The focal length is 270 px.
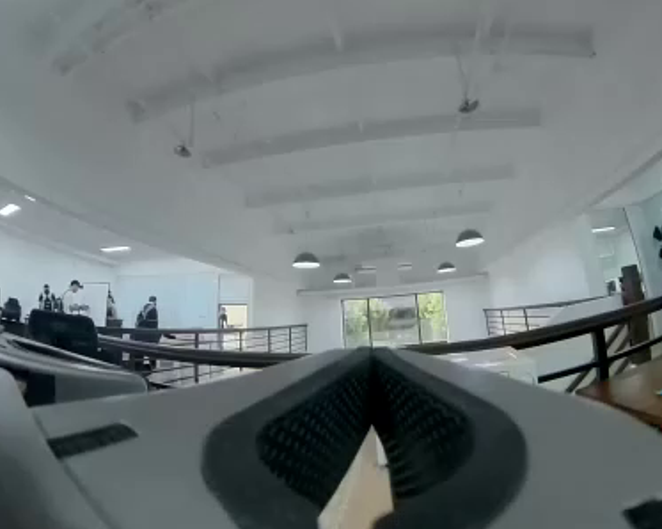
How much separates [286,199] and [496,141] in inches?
153.72

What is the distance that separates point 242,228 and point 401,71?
4.800 metres

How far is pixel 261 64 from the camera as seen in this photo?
2.286 metres

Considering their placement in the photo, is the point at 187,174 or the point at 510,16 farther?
the point at 187,174

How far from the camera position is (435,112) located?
9.820 ft

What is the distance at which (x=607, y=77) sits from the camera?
1.398 metres

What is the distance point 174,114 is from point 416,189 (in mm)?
4177

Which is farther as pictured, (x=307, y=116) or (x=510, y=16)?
(x=307, y=116)

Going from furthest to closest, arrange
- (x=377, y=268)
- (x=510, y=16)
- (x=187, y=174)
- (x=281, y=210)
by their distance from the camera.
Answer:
(x=377, y=268)
(x=281, y=210)
(x=187, y=174)
(x=510, y=16)

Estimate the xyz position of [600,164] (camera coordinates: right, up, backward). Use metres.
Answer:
(3.014, 1.029, -1.940)

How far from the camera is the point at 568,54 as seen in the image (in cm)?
149.6

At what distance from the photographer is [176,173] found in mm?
4119

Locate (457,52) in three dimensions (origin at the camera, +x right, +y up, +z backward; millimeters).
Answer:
(1150, 2005, -1856)

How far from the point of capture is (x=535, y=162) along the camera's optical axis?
332.7 cm

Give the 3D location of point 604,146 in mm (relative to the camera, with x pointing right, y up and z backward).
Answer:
(2962, 1193, -1806)

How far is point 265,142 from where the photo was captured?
12.077ft

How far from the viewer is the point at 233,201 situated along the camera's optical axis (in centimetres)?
517.4

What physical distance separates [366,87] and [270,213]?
142.58 inches

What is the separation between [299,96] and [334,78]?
50.4 cm

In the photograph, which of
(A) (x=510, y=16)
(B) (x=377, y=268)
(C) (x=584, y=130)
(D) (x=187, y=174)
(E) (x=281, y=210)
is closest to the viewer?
(A) (x=510, y=16)

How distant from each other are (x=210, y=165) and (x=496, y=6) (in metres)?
4.261

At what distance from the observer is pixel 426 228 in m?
6.233
